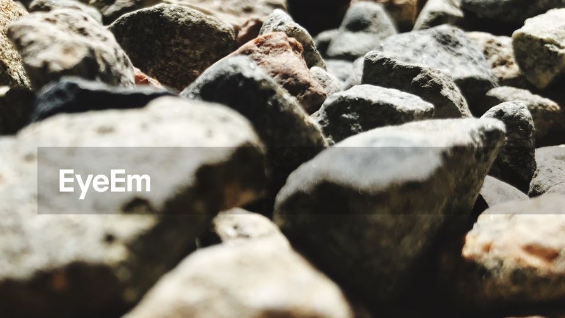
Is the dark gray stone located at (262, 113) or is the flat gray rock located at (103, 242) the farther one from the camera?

The dark gray stone.

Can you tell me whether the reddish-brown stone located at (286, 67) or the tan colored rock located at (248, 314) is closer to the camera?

The tan colored rock.

